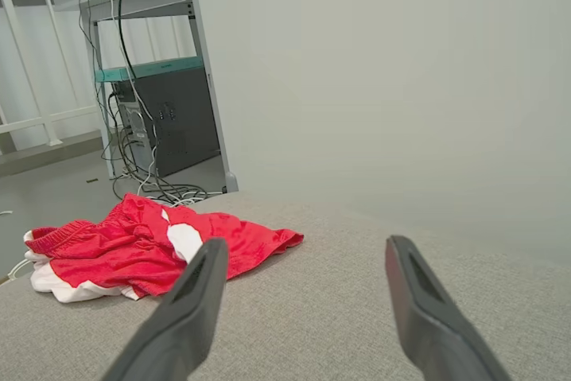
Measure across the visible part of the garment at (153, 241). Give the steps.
Real size ≈ 24.8 cm
Endpoints: (34, 268), (249, 221)
Size in pixels = √((249 − 34)² + (268 − 221)²) = 220 px
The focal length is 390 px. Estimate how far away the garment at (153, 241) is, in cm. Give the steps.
Depth = focal length × real size / size in pixels = 390 × 24.8 / 220 = 44.0 cm
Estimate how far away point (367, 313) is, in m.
0.308
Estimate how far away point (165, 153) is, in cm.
186.7
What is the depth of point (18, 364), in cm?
31.0
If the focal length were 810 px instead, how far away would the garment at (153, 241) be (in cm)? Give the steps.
Depth = focal length × real size / size in pixels = 810 × 24.8 / 220 = 91.3 cm
